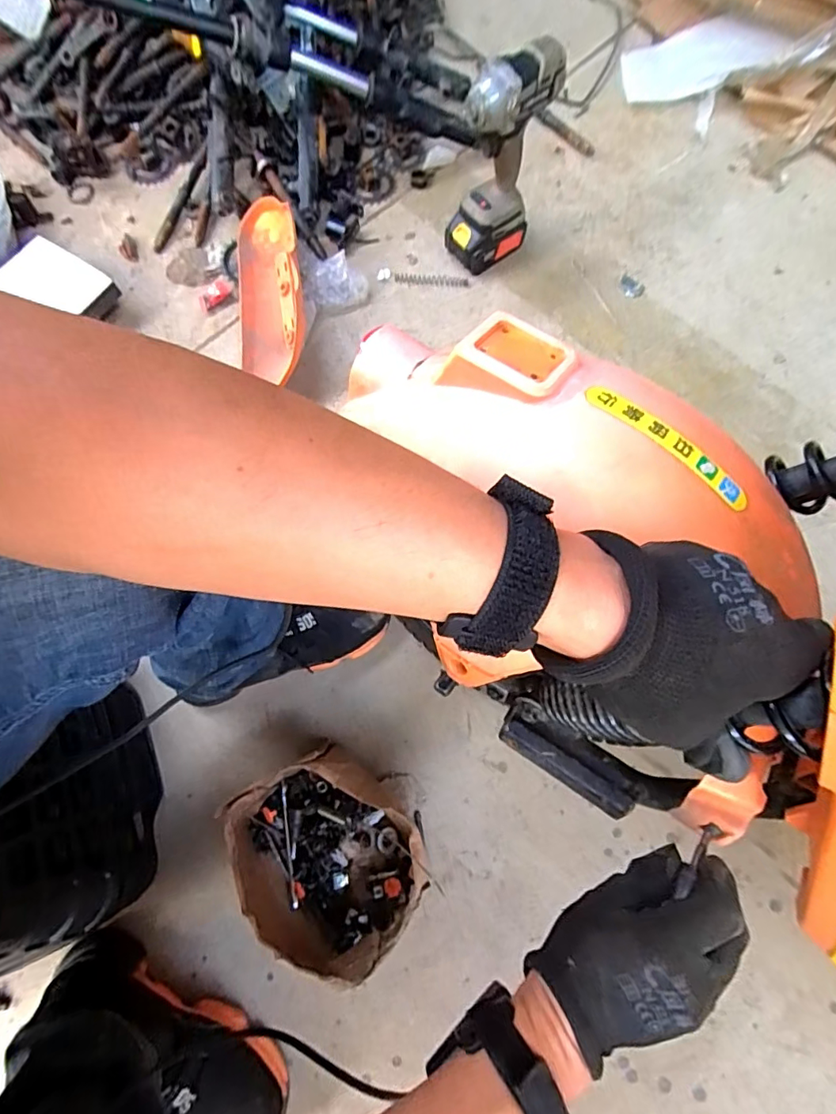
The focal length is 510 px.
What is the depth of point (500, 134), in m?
0.65
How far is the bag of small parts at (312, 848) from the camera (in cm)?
54.6
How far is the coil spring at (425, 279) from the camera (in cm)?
80.3
